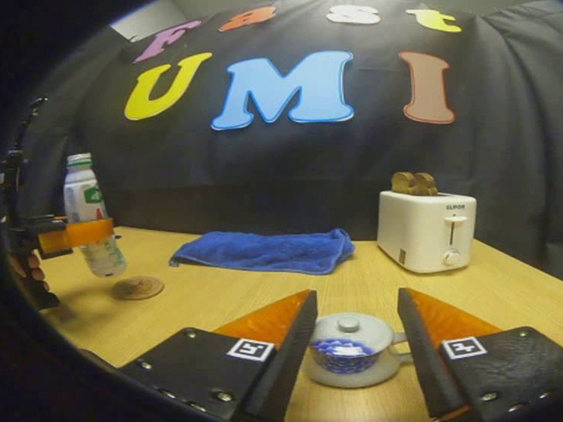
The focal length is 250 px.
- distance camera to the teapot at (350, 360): 11.7 cm.
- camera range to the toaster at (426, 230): 32.7 cm.
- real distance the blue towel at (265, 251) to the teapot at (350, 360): 35.7 cm.
